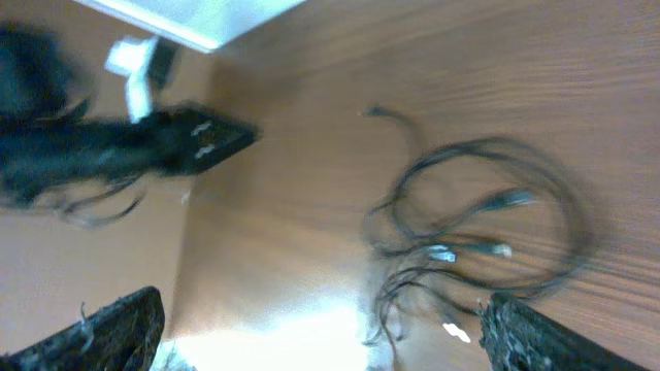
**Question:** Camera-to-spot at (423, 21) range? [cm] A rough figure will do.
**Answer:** Approximately 44 cm

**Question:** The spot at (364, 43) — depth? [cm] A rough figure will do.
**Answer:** Approximately 52 cm

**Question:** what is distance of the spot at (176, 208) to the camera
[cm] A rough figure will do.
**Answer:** Approximately 90 cm

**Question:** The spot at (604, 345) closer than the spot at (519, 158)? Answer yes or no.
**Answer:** Yes

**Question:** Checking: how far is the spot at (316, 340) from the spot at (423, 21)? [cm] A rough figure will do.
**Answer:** Approximately 48 cm

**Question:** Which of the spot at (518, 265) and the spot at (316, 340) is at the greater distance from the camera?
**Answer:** The spot at (316, 340)

